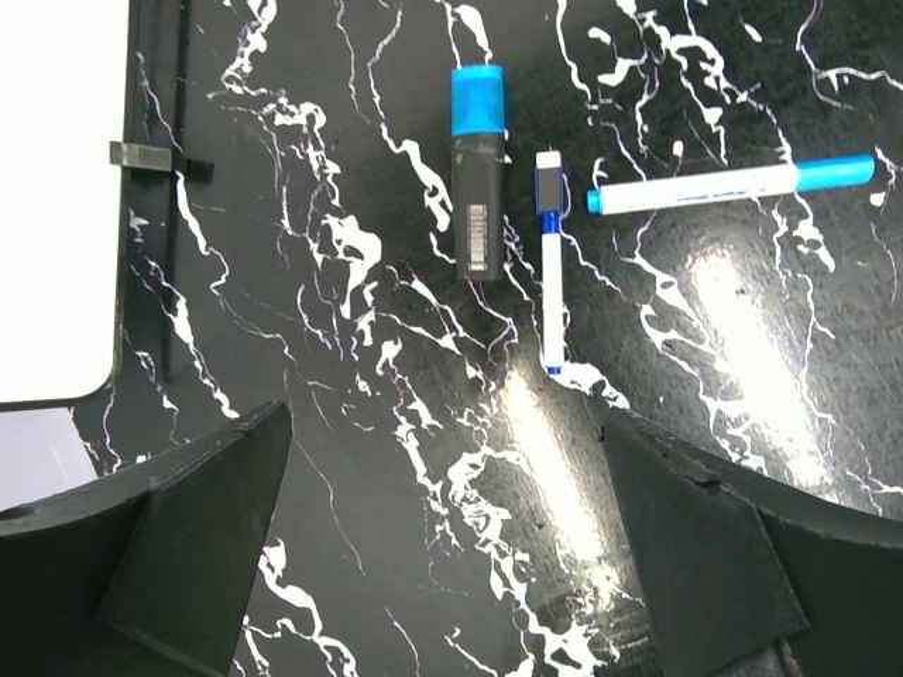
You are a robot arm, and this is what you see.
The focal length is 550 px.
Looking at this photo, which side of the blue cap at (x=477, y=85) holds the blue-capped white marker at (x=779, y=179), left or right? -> right
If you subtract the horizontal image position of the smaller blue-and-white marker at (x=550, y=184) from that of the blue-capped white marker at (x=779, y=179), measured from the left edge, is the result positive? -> yes
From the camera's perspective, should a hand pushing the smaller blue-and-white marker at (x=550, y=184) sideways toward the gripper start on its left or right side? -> right
